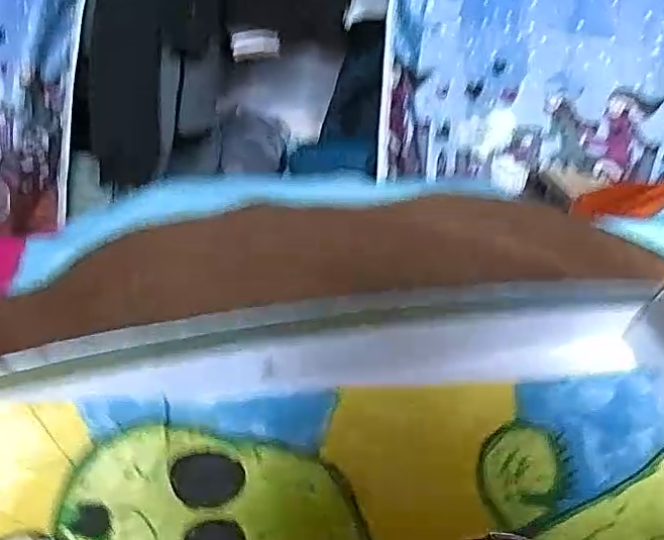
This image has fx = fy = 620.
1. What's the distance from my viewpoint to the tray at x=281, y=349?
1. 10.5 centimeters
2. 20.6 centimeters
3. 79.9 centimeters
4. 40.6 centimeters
2
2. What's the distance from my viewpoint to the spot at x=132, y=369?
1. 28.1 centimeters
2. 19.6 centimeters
2
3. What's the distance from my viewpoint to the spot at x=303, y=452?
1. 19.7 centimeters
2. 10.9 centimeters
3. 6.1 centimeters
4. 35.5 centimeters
1
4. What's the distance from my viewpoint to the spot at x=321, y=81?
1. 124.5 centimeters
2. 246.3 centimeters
1
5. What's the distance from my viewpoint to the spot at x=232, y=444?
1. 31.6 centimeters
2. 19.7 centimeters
2
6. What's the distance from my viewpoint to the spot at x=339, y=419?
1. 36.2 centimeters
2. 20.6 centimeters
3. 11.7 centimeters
2
